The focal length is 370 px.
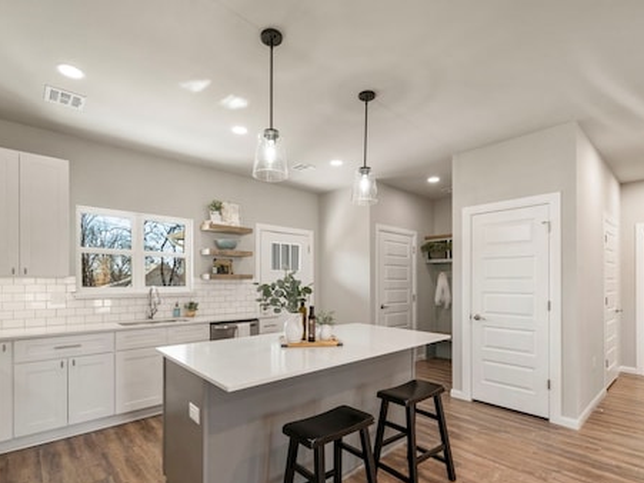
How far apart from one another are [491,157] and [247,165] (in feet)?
9.27

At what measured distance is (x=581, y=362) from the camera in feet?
11.5

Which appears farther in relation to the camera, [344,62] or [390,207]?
[390,207]

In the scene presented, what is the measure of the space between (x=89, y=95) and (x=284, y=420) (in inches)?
111

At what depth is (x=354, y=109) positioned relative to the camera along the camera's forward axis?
3.25m

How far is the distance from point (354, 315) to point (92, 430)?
11.6ft

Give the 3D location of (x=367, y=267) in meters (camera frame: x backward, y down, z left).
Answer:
(-5.46, 0.40, -0.67)

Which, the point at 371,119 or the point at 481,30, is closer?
the point at 481,30

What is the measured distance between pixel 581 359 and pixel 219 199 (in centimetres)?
440

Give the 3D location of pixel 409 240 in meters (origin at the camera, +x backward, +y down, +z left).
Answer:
(-6.24, 0.00, -1.45)

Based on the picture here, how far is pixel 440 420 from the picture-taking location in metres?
2.53

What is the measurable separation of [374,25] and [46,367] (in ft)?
11.8

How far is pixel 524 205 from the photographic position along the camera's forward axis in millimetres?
3787

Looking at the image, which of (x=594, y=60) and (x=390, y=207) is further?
(x=390, y=207)

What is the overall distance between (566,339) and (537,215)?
1.20 metres

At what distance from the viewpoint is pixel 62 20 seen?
6.90 ft

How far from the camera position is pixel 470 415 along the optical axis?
12.0ft

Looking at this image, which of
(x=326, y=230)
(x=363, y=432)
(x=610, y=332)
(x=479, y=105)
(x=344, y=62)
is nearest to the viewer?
(x=363, y=432)

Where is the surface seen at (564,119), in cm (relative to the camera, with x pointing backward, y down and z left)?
(-344, -109, -218)

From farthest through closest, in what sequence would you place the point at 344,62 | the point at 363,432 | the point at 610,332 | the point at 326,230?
the point at 326,230
the point at 610,332
the point at 344,62
the point at 363,432

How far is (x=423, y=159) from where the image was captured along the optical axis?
4614 mm

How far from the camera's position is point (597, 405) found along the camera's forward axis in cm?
397

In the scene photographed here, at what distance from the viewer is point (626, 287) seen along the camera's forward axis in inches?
212
